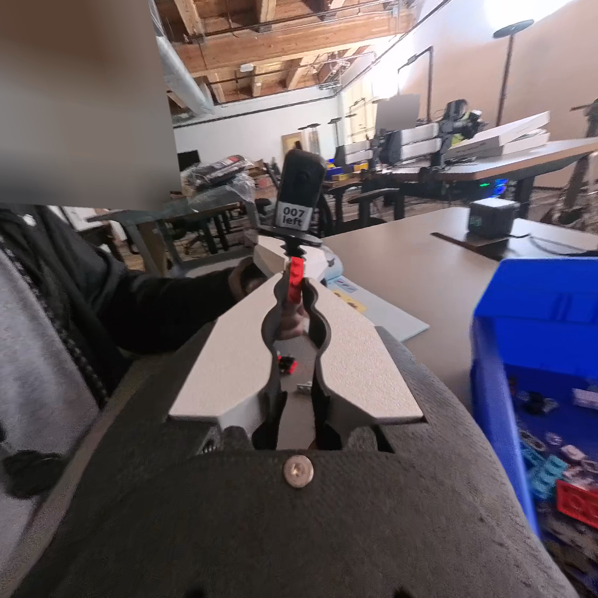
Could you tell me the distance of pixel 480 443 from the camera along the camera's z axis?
0.060 m

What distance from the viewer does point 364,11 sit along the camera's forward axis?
4513 mm

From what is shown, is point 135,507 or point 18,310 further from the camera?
point 18,310

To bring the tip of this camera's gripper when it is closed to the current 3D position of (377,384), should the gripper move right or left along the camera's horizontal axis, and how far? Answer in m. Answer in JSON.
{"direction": "right", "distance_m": 0.024}

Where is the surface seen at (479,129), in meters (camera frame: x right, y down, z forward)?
(0.839, -0.786, 1.164)

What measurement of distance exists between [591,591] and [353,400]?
16.8 cm

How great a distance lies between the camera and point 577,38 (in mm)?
2709

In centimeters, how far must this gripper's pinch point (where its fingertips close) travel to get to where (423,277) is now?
32.6

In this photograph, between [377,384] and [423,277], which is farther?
[423,277]

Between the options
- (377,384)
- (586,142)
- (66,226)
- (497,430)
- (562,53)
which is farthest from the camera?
(562,53)

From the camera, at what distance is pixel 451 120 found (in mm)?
1113

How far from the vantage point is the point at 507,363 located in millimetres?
235

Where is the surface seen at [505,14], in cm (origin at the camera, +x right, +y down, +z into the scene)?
(267.9, -368.8, 325.2)

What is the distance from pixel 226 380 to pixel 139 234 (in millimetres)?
2082

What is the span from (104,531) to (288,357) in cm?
25.0

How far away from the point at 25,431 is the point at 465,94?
5.801m

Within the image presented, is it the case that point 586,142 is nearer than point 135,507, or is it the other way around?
point 135,507

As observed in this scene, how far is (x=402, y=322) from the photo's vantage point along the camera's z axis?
318 mm

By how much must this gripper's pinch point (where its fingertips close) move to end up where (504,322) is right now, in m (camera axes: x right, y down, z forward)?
(0.185, 0.036, 0.071)

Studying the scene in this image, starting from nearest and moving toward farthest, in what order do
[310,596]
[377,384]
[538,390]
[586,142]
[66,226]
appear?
1. [310,596]
2. [377,384]
3. [538,390]
4. [66,226]
5. [586,142]

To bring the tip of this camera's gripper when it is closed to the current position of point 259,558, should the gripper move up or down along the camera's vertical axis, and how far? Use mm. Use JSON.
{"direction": "down", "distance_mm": 56}

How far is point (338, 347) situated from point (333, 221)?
1.351 meters

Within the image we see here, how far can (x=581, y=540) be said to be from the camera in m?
0.130

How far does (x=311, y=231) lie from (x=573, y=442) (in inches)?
130.87

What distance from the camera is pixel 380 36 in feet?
15.593

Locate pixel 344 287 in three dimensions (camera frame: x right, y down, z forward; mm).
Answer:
(77, -20, 427)

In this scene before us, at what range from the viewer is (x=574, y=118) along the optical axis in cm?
290.0
